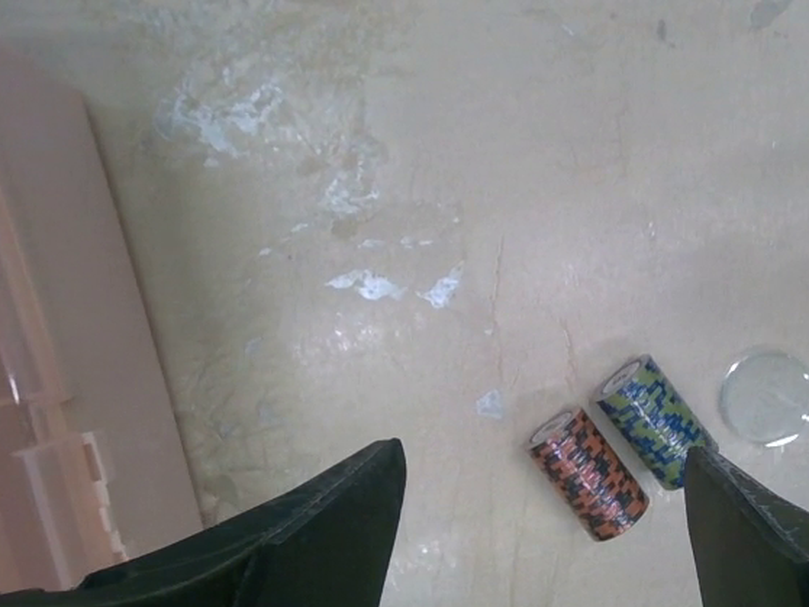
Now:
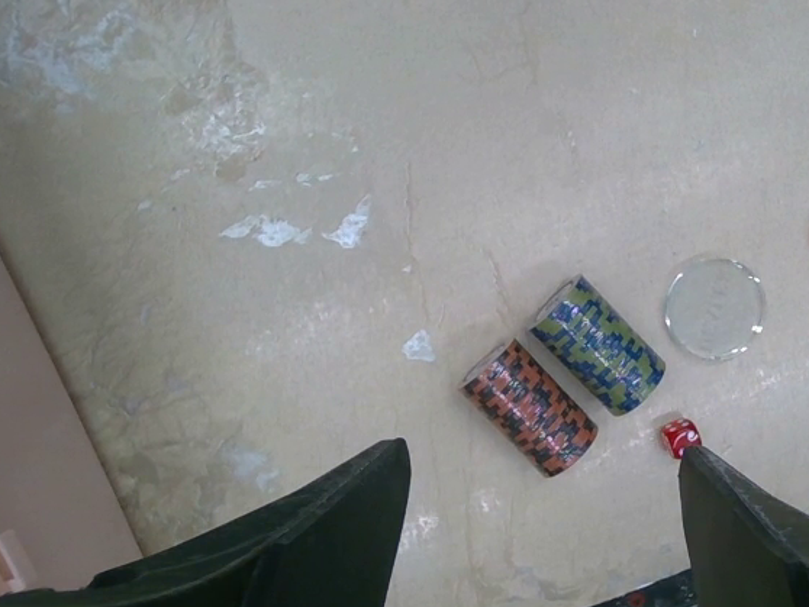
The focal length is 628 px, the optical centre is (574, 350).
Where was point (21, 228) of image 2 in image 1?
[157, 261]
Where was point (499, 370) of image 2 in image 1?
[566, 436]
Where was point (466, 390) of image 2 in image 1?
[533, 452]
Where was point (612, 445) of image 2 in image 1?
[659, 517]
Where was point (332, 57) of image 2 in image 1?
[448, 138]
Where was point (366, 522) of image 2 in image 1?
on the gripper
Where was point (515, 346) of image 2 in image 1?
[582, 416]
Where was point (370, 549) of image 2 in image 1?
on the gripper
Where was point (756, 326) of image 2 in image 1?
[805, 417]
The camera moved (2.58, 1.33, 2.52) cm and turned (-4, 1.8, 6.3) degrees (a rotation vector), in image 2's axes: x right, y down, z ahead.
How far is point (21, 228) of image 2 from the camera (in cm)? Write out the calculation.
Same point in image 1: (157, 261)
Lens distortion: too large to triangulate
Estimated depth ≈ 29.4 cm
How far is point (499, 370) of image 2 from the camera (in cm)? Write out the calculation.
Same point in image 1: (566, 436)
Lens distortion: small
With the camera's turn undone = (566, 436) rotated by (4, -1.8, -6.3) degrees = (553, 393)
Parallax in x = 553 − 499 = 54 px
Pixels from centre = 553 − 574 = -21 px
Depth = (focal length × move right − pixels from centre × move ahead) / parallax = (628 × 2.58 − (-21) × 2.52) / 54 = (1620.24 − (-52.92)) / 54 = 1673.16 / 54 = 31.0 cm
